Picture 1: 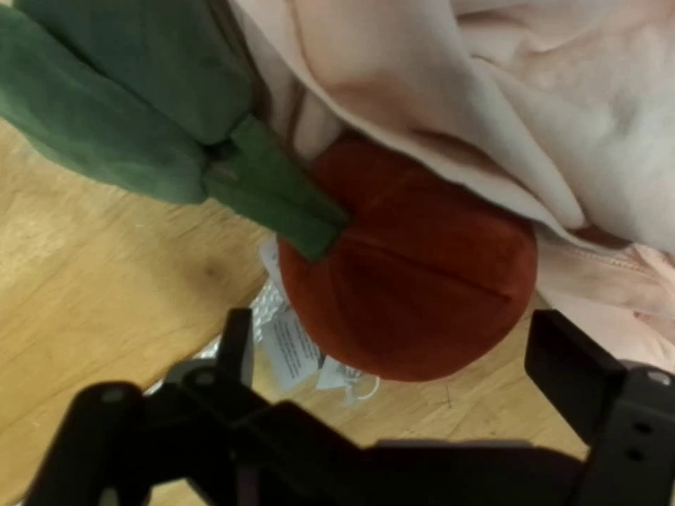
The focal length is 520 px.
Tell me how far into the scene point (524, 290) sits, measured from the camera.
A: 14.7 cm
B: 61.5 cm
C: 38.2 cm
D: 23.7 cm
A: 14.7 cm
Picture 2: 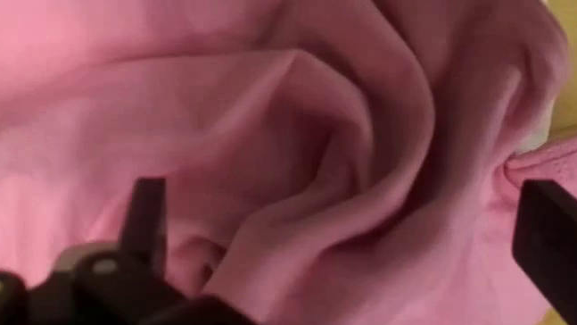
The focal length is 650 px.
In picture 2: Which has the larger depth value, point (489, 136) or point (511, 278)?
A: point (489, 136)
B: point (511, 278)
B: point (511, 278)
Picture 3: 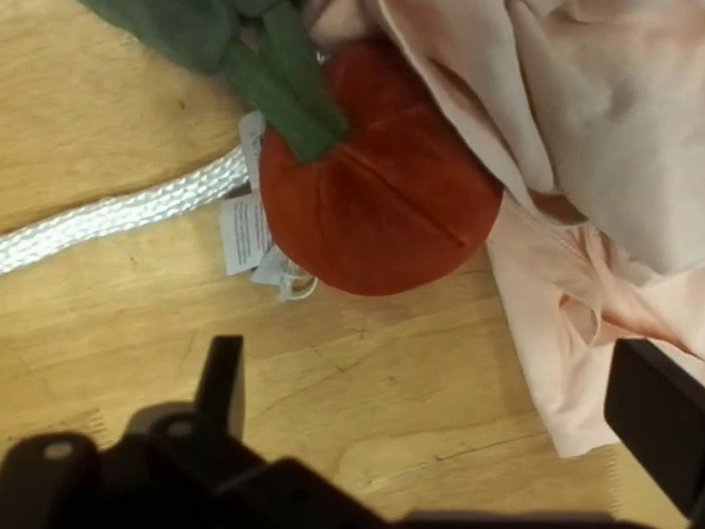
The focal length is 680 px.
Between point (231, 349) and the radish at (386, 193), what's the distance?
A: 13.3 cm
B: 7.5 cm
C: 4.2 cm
B: 7.5 cm
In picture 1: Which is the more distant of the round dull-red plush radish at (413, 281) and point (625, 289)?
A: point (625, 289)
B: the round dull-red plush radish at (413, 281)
A: point (625, 289)
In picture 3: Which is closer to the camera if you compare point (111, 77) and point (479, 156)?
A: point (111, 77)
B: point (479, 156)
B: point (479, 156)
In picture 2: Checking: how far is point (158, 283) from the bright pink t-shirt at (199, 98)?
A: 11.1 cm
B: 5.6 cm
A: 11.1 cm
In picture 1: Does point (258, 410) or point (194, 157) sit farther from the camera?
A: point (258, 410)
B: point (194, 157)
B: point (194, 157)
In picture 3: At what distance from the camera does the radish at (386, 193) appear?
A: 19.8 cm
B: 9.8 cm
A: 19.8 cm
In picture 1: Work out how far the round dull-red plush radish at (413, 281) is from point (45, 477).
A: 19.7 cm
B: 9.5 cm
B: 9.5 cm
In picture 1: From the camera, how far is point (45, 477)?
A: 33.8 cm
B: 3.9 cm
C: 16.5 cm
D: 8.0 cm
D: 8.0 cm
